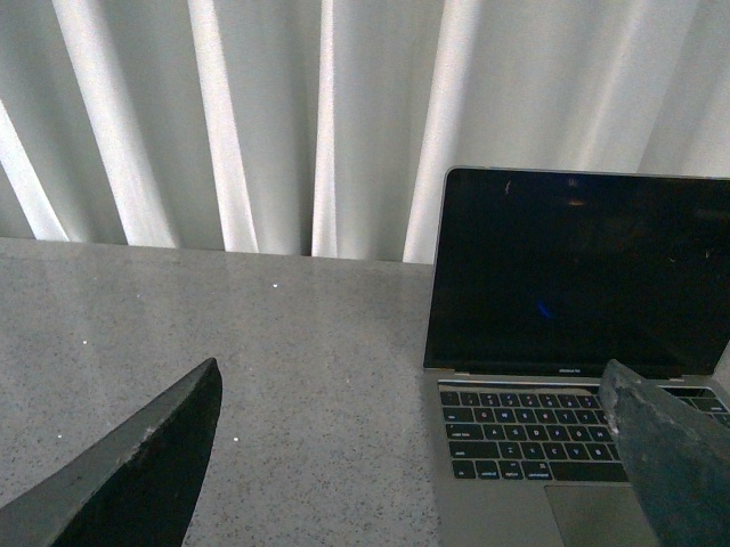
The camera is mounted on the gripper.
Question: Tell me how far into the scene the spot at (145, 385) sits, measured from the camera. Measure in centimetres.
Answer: ~43.9 centimetres.

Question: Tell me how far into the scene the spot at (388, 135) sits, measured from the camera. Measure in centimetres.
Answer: ~59.1 centimetres.

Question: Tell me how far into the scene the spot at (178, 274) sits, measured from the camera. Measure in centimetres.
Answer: ~61.4 centimetres.

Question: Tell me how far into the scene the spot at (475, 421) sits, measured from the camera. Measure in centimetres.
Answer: ~41.1 centimetres.

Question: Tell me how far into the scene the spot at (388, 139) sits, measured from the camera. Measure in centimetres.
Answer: ~59.5 centimetres.

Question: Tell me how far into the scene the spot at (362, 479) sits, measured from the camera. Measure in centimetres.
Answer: ~36.2 centimetres.

